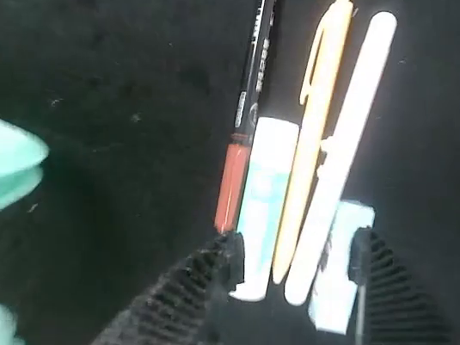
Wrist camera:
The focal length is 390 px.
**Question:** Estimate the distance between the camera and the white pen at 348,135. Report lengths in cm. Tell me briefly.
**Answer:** The depth of the white pen at 348,135 is 18.9 centimetres.

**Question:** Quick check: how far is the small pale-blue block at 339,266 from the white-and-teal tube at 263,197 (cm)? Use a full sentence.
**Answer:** The white-and-teal tube lies at a distance from the small pale-blue block of about 5.1 centimetres.

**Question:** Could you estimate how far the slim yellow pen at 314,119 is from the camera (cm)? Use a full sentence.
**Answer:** The slim yellow pen at 314,119 lies at roughly 18.9 centimetres from the camera.

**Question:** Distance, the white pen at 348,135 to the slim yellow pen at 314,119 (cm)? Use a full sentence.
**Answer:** distance from the white pen at 348,135 to the slim yellow pen at 314,119 is roughly 1.9 centimetres

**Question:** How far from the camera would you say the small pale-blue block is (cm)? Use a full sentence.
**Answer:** Relative to the camera, the small pale-blue block sits at a depth of 19.2 centimetres.

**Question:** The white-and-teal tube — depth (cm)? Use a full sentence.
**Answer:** The image puts the white-and-teal tube at a depth of 18.3 centimetres.

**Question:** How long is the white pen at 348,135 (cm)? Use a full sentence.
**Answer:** The length of the white pen at 348,135 is about 15.4 centimetres.

